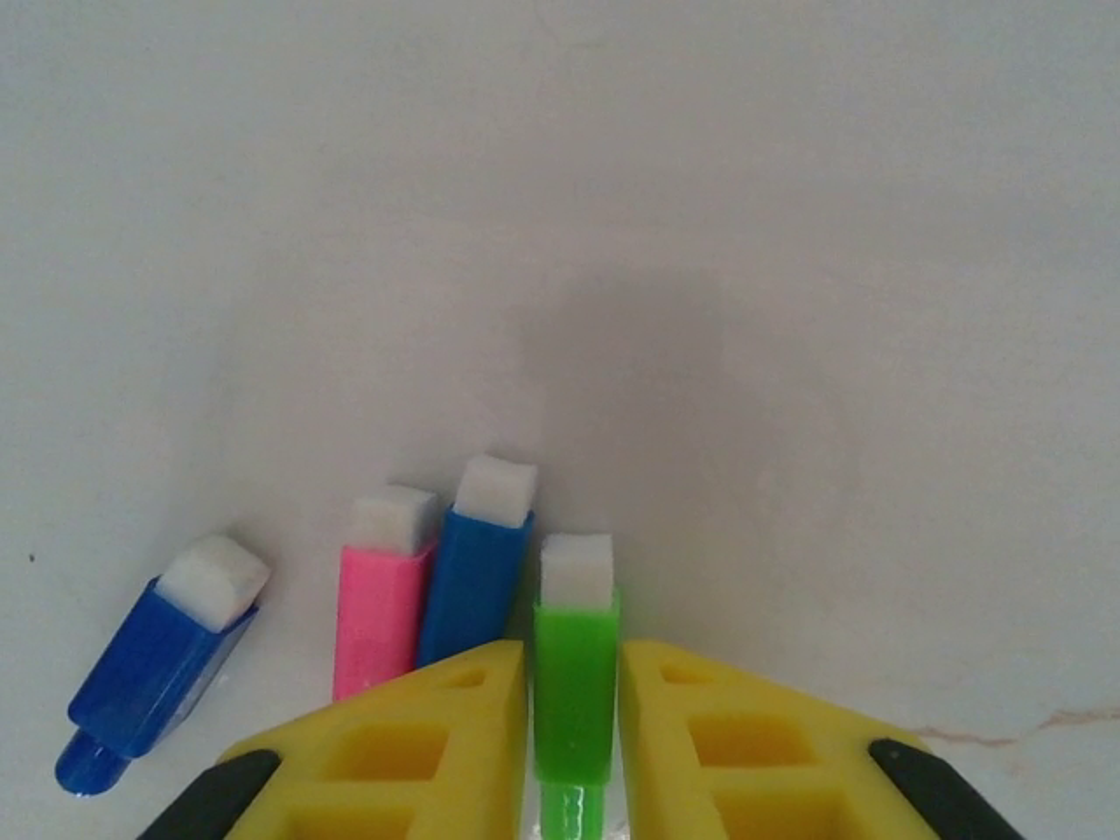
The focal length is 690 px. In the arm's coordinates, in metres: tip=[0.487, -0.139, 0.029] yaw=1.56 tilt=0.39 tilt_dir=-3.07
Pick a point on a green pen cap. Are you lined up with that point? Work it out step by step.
Green pen cap: pixel (576, 683)
Where the gripper would land: (572, 675)
Error right in the image ≈ 0.001 m
Error up in the image ≈ 0.002 m
Image right, in the arm's axes = (cos(yaw), sin(yaw)) = (cos(1.56), sin(1.56)) = (0.011, 1.000)
Image up, in the arm's axes = (-sin(yaw), cos(yaw)) = (-1.000, 0.011)
Move = error right * image right + error up * image up = 0.001 * (0.011, 1.000) + 0.002 * (-1.000, 0.011) = (-0.002, 0.001) m
New position = tip + move = (0.487, -0.139) + (-0.002, 0.001) = (0.485, -0.138) m
Length of the move = sqrt((-0.002)^2 + 0.001^2) = 0.002 m
Lined up (within 0.02 m)? 0.002 < 0.02, so yes
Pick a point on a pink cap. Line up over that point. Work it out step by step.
Pink cap: pixel (384, 611)
Where the gripper would land: (572, 675)
Error right in the image ≈ -0.024 m
Error up in the image ≈ 0.011 m
Image right, in the arm's axes = (cos(yaw), sin(yaw)) = (cos(1.56), sin(1.56)) = (0.011, 1.000)
Image up, in the arm's axes = (-sin(yaw), cos(yaw)) = (-1.000, 0.011)
Move = error right * image right + error up * image up = -0.024 * (0.011, 1.000) + 0.011 * (-1.000, 0.011) = (-0.011, -0.024) m
New position = tip + move = (0.487, -0.139) + (-0.011, -0.024) = (0.476, -0.163) m
Length of the move = sqrt((-0.011)^2 + (-0.024)^2) = 0.026 m
Already lined up (within 0.02 m)? 0.026 >= 0.02, so no
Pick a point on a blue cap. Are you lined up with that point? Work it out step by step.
Blue cap: pixel (473, 578)
Where the gripper would land: (572, 675)
Error right in the image ≈ -0.012 m
Error up in the image ≈ 0.015 m
Image right, in the arm's axes = (cos(yaw), sin(yaw)) = (cos(1.56), sin(1.56)) = (0.011, 1.000)
Image up, in the arm's axes = (-sin(yaw), cos(yaw)) = (-1.000, 0.011)
Move = error right * image right + error up * image up = -0.012 * (0.011, 1.000) + 0.015 * (-1.000, 0.011) = (-0.015, -0.012) m
New position = tip + move = (0.487, -0.139) + (-0.015, -0.012) = (0.472, -0.151) m
Length of the move = sqrt((-0.015)^2 + (-0.012)^2) = 0.019 m
Lined up (within 0.02 m)? 0.019 < 0.02, so yes
